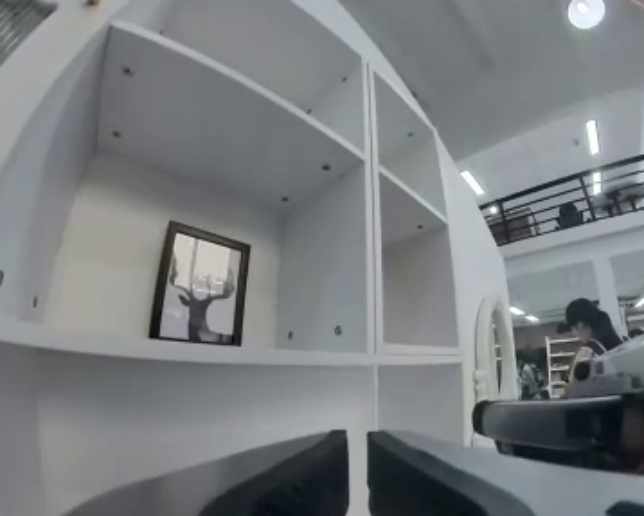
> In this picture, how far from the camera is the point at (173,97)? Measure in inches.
Around 12.8 in
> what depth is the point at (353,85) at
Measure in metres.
Around 0.545 m
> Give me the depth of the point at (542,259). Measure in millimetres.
Around 3146 mm
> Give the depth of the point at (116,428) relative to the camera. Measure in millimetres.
Around 314 mm
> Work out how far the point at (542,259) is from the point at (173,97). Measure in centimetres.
Around 433.8 cm
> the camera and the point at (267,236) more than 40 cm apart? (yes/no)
Yes
